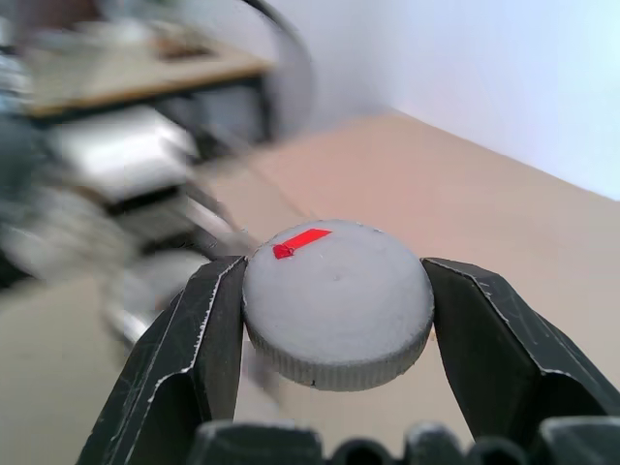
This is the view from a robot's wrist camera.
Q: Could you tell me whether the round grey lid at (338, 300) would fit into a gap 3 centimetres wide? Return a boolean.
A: False
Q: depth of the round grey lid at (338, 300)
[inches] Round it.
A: 4 inches.
